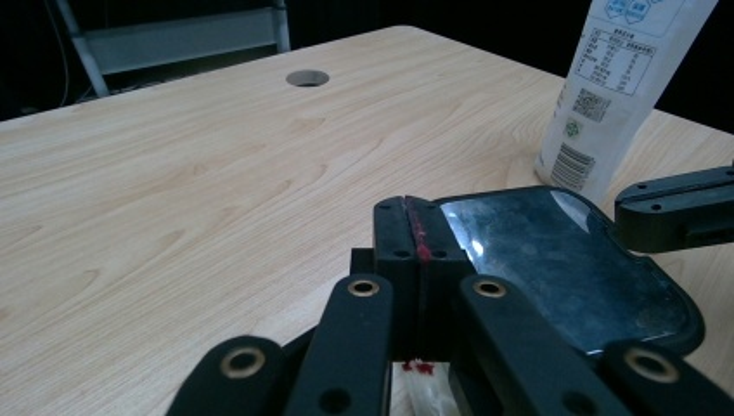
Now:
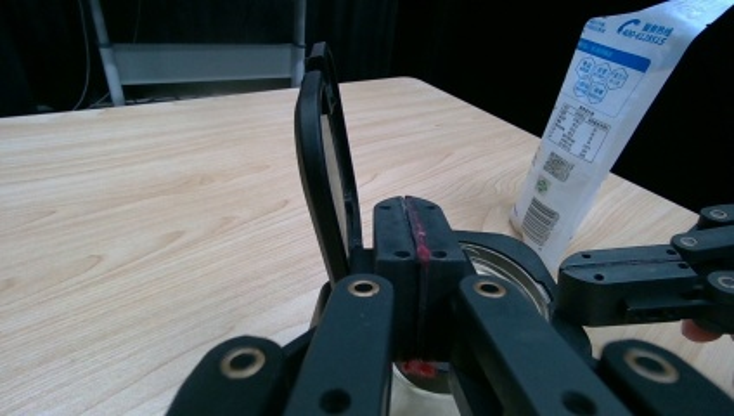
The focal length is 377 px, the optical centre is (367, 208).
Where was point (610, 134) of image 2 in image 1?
[655, 58]
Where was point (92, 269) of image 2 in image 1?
[90, 286]
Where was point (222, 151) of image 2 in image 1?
[212, 135]
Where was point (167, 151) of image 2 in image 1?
[153, 143]
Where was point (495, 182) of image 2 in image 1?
[513, 130]
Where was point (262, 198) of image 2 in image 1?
[262, 181]
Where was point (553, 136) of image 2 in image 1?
[582, 69]
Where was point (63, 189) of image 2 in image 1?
[47, 200]
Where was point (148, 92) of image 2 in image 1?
[133, 79]
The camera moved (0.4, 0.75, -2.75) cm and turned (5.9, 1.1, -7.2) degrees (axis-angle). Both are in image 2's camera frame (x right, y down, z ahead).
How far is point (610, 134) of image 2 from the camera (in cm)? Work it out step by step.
Same point in image 1: (655, 58)
Lens distortion: small
Corrected for the turn = (655, 58) rotated by (-5.9, -1.1, 7.2) degrees = (649, 138)
Parallax in x = 649 - 610 = 39 px
Pixels from centre = 649 - 367 = 282 px
Depth = (focal length × move right - pixels from centre × move ahead) / parallax = (377 × 0.4 - 282 × (-2.75)) / 39 = (150.8 - (-775.5)) / 39 = 926.3 / 39 = 23.8 cm
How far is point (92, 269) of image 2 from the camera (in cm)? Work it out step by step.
Same point in image 1: (90, 286)
Lens distortion: small
Corrected for the turn = (90, 286) rotated by (-5.9, -1.1, 7.2) degrees = (62, 291)
Parallax in x = 62 - 92 = -30 px
Pixels from centre = 62 - 367 = -305 px
Depth = (focal length × move right - pixels from centre × move ahead) / parallax = (377 × 0.4 - (-305) × (-2.75)) / (-30) = (150.8 - 838.75) / (-30) = -687.95 / (-30) = 22.9 cm
